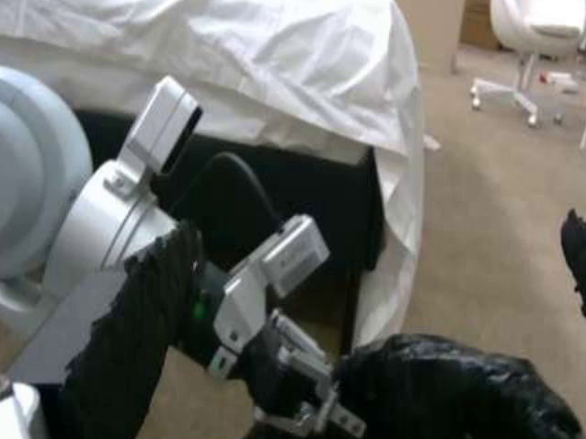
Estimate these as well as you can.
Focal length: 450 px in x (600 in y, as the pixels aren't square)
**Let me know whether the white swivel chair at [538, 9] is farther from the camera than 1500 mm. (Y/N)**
Y

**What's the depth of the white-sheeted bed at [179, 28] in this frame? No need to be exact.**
It's 723 mm away.

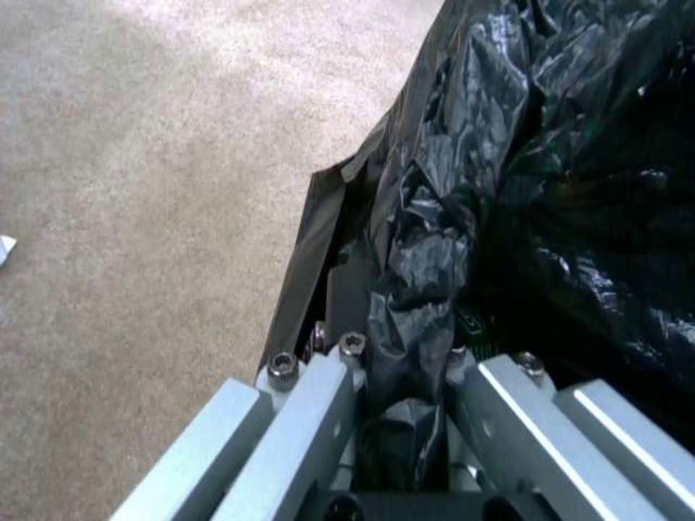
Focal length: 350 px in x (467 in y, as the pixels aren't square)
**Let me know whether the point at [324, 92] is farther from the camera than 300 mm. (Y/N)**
Y

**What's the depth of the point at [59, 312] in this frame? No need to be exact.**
It's 396 mm away.

